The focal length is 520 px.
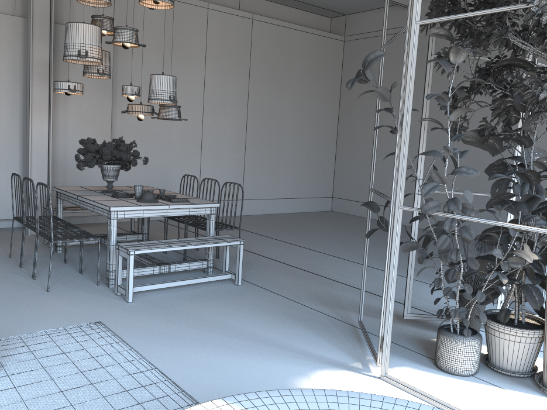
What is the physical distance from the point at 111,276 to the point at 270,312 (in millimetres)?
1603

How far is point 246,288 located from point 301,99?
638 cm

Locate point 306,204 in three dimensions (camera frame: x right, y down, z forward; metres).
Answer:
(0.71, -0.01, 11.31)

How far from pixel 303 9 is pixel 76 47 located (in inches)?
264

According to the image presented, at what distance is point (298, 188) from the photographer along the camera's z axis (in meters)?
11.1

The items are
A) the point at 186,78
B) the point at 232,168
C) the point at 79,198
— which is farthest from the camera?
the point at 232,168

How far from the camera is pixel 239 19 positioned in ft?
31.5

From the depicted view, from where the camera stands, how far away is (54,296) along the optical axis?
462 centimetres

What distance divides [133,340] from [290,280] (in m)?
2.26

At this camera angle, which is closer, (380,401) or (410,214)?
(380,401)

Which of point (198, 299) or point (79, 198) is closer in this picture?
point (198, 299)

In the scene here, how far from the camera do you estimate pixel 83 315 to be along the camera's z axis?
4.19 metres

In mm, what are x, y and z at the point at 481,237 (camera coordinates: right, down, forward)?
(1444, 228, 3642)

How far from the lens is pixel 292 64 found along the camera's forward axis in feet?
34.6

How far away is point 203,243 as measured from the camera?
5.01m

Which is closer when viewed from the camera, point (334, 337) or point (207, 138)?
point (334, 337)

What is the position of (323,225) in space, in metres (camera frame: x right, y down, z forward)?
(0.92, 0.38, 9.64)

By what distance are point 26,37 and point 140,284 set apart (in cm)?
433

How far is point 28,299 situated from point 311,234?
16.4 ft

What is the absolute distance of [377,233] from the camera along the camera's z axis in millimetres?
9175

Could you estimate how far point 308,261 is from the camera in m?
6.62

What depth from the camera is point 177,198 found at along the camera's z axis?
216 inches

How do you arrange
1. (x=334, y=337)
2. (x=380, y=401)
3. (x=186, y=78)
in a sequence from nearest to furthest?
(x=380, y=401) < (x=334, y=337) < (x=186, y=78)
